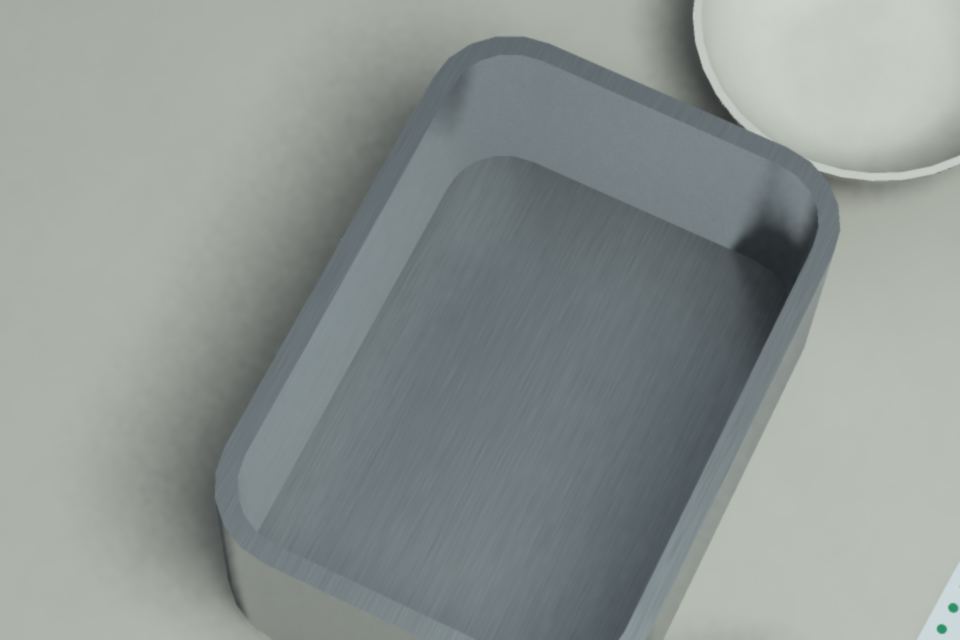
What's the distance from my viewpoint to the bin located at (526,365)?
1045 millimeters
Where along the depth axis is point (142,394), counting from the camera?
1040 millimeters
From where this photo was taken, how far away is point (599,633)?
1006 millimeters
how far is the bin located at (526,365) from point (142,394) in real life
136 millimeters
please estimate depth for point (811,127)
1086 millimeters
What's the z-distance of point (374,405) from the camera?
1038 millimeters
